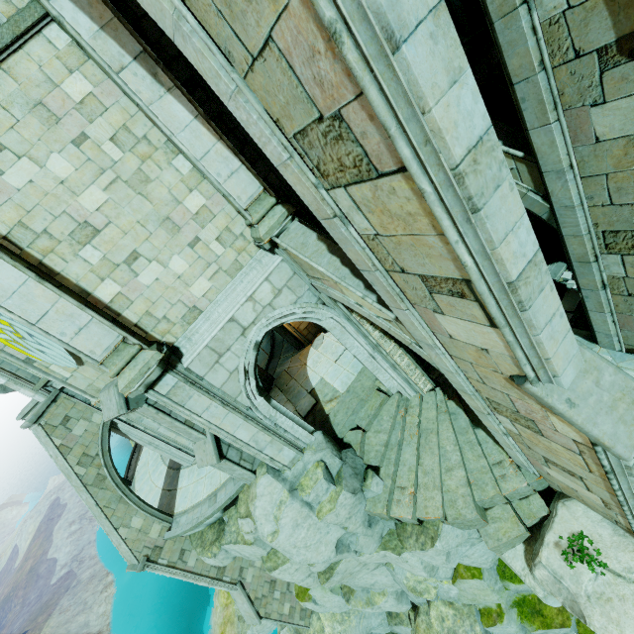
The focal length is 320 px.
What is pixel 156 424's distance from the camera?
809cm

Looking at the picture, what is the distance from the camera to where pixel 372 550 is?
9.59 meters

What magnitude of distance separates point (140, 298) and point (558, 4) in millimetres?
8300

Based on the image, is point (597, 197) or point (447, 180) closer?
point (447, 180)

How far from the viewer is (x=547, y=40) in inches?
184

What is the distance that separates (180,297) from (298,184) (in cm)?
438

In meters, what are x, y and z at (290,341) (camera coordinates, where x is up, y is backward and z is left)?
(-1.15, -14.96, 1.24)

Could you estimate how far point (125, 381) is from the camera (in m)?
6.19

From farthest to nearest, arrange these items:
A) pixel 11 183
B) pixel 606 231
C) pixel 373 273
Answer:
pixel 606 231
pixel 11 183
pixel 373 273

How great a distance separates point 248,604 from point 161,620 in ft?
92.3

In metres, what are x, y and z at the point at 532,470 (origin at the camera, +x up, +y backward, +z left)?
(-3.71, -7.69, -5.23)

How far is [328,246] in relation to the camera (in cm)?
649

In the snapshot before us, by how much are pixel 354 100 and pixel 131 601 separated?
167ft

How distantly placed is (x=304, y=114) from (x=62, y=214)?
17.7 ft

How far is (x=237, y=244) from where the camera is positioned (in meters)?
7.29

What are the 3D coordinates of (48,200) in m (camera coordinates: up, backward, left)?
(2.06, -5.62, 4.77)

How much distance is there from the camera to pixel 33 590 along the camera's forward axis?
143 feet

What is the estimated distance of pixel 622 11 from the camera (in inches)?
157

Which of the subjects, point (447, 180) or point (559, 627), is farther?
point (559, 627)

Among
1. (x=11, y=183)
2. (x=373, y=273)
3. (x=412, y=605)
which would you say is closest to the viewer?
(x=373, y=273)

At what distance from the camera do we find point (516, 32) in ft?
15.6

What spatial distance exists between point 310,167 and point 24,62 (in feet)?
18.2

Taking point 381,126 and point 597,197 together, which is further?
point 597,197
